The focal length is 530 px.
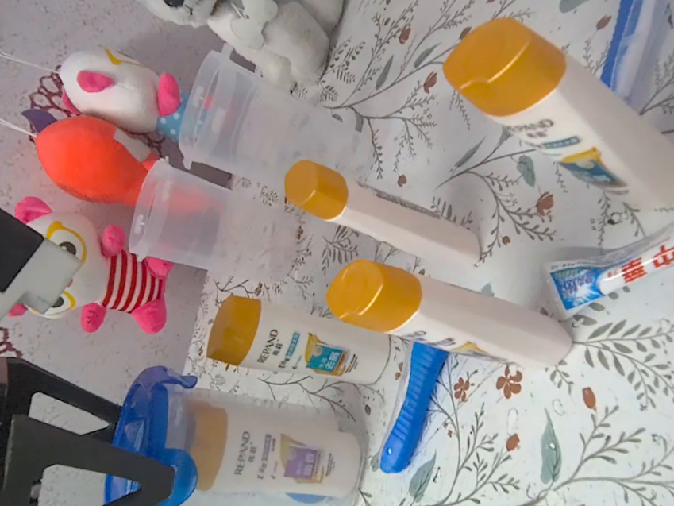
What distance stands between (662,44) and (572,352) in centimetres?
14.9

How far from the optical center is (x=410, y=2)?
0.472 metres

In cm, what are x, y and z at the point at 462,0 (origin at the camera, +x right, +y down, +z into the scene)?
(9.9, -18.0, 40.8)

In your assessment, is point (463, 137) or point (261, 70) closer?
point (463, 137)

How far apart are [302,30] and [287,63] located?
0.058 meters

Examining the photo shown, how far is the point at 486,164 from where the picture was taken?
0.338m

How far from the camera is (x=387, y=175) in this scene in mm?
438

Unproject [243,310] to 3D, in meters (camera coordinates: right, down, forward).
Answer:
(-0.053, 0.032, 0.323)

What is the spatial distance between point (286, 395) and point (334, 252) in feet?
0.425

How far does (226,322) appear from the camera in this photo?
323 mm

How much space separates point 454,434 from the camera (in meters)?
0.303

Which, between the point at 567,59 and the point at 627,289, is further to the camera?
the point at 627,289

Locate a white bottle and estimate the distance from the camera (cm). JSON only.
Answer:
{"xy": [276, 459], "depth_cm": 32.8}

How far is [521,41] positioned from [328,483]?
28.2cm

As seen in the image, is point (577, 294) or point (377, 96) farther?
point (377, 96)

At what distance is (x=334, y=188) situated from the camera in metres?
0.269

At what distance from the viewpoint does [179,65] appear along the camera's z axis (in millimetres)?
856

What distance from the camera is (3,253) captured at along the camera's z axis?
10.20 inches
